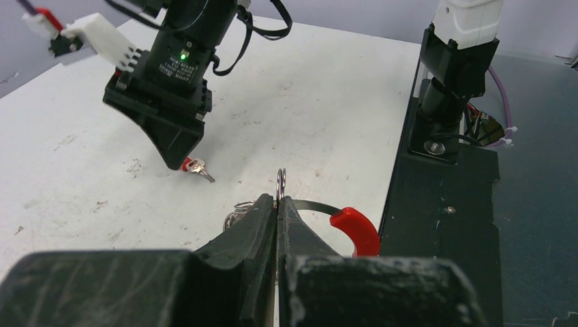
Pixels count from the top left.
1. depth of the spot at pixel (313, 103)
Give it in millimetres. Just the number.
522
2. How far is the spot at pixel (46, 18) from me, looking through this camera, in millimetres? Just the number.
252
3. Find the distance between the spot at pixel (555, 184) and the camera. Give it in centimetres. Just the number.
40.2
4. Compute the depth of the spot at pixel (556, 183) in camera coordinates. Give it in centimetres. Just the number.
40.4
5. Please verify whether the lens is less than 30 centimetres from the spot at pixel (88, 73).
no
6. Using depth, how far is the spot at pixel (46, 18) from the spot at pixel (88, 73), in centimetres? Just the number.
39.3
